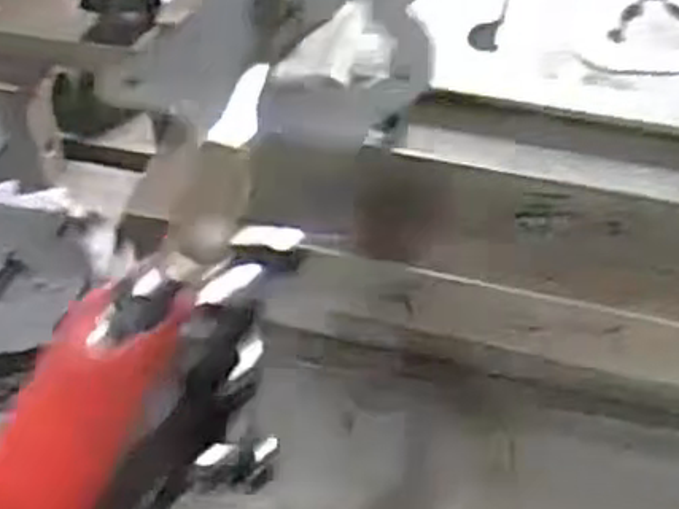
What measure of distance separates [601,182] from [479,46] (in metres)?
0.100

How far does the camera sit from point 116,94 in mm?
434

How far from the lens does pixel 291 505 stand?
605mm

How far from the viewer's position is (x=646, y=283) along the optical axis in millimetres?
510

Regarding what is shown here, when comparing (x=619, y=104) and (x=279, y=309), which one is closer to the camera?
(x=619, y=104)

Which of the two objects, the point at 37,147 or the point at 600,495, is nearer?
the point at 600,495

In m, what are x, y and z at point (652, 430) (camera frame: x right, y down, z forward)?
(0.182, 0.102, 0.621)

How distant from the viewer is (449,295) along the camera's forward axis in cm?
53.5

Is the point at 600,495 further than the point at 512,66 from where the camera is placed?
Yes

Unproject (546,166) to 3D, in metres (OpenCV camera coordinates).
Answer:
(0.101, -0.043, 0.518)

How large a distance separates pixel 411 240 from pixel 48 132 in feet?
1.105

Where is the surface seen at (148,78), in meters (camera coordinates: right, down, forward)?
(-0.080, -0.074, 0.437)

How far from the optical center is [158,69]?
1.443 ft

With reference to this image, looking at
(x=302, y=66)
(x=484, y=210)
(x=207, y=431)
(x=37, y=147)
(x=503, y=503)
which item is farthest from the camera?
(x=37, y=147)

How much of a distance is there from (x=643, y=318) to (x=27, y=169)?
17.56 inches

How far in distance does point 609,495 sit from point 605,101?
22.8cm

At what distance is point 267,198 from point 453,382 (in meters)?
0.182

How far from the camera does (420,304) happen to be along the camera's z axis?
1.763 feet

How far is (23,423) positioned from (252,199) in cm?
22.4

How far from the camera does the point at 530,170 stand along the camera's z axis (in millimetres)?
518

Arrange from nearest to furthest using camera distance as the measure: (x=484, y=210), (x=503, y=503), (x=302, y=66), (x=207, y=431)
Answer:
(x=207, y=431)
(x=302, y=66)
(x=484, y=210)
(x=503, y=503)

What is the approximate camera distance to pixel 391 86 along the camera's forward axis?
18.09 inches

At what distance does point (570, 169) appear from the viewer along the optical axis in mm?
517
